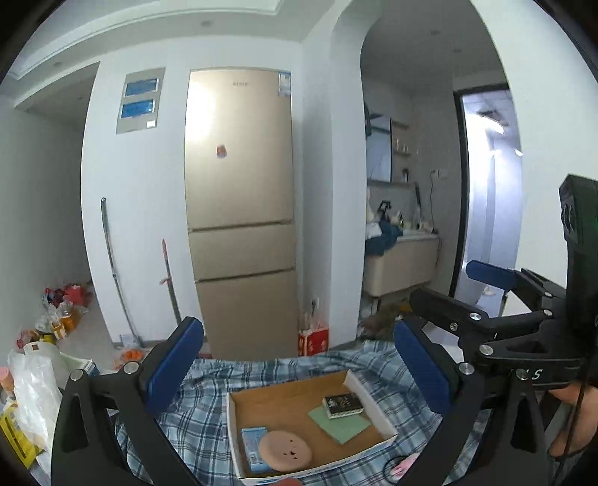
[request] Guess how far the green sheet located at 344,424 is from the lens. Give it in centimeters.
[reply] 30.5
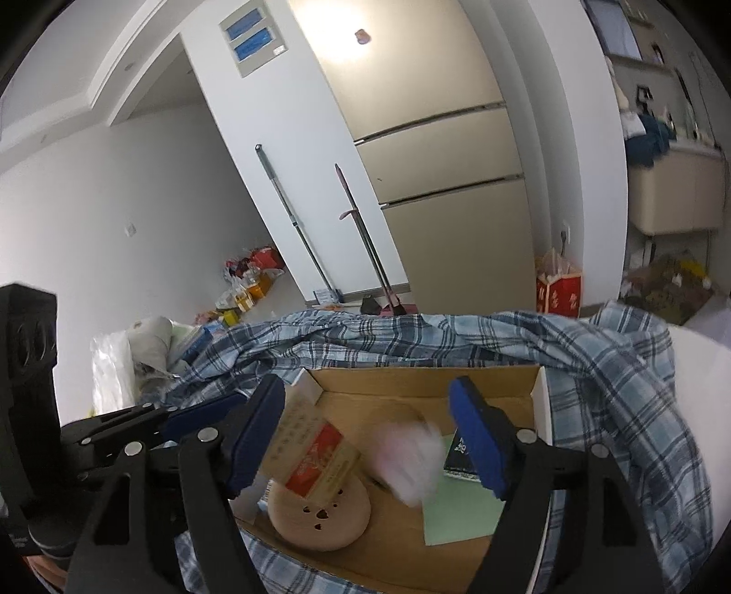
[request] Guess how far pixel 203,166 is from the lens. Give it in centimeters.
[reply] 249.2
